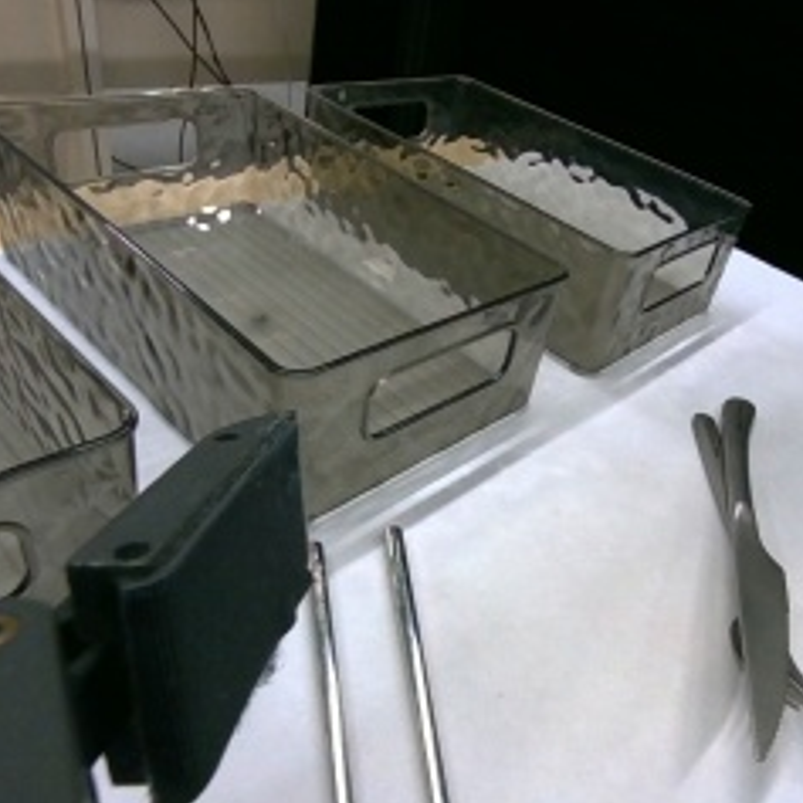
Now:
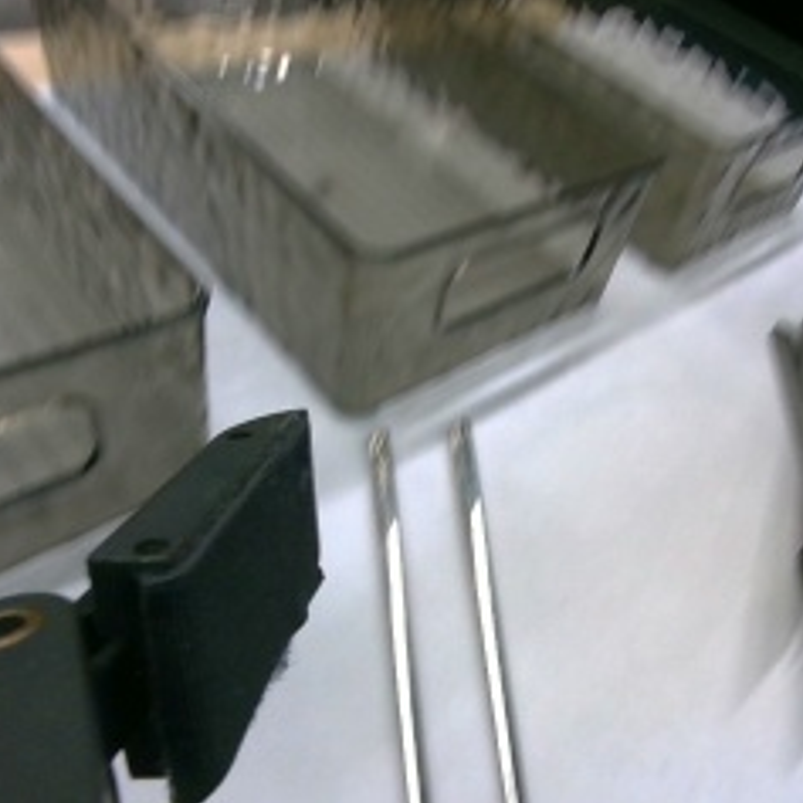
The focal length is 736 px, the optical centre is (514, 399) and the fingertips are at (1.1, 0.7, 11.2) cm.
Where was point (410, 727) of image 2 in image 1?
out of view
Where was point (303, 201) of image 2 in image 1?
[230, 325]
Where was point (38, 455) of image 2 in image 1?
out of view
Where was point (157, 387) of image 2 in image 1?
[89, 509]
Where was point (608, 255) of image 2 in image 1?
[527, 362]
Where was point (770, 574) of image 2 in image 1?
[703, 652]
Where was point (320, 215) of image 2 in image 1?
[243, 341]
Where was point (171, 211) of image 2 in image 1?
[110, 352]
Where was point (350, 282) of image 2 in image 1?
[276, 398]
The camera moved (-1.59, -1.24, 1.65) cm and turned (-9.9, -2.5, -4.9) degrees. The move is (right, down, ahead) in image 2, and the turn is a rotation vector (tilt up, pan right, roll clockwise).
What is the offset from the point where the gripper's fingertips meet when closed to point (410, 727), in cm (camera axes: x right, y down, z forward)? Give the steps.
Same point in image 1: out of view, so can't triangulate
Estimated depth ≈ 20.2 cm
Right of the camera = (x − centre x) × depth / focal length = (410 − 514) × 20.2 / 736 = -2.9 cm
Down from the camera = (y − centre y) × depth / focal length = (727 − 399) × 20.2 / 736 = 9.0 cm
Offset = (right, down, depth) − fingertips = (-2.9, 9.0, 20.2) − (1.1, 0.7, 11.2) = (-4.0, 8.3, 9.0) cm
Is that point where the fingertips would close? no
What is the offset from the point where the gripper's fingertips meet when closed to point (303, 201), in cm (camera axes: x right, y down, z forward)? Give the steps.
Same point in image 1: (230, 325)
Lens distortion: small
Without the rotation = (230, 325) rotated by (9.9, 2.5, 4.9) degrees = (270, 172)
Disparity in x = 270 − 303 = -33 px
Pixels from centre = 270 − 514 = -244 px
Depth = (focal length × move right − pixels from centre × move ahead) / disparity = (736 × (-1.59) − (-244) × 1.65) / (-33) = (-1170.24 − (-402.6)) / (-33) = -767.64 / (-33) = 23.3 cm
Right of the camera = (x − centre x) × depth / focal length = (303 − 514) × 23.3 / 736 = -6.7 cm
Down from the camera = (y − centre y) × depth / focal length = (201 − 399) × 23.3 / 736 = -6.3 cm
Offset = (right, down, depth) − fingertips = (-6.7, -6.3, 23.3) − (1.1, 0.7, 11.2) = (-7.8, -7.0, 12.1) cm
Is that point where the fingertips would close? no
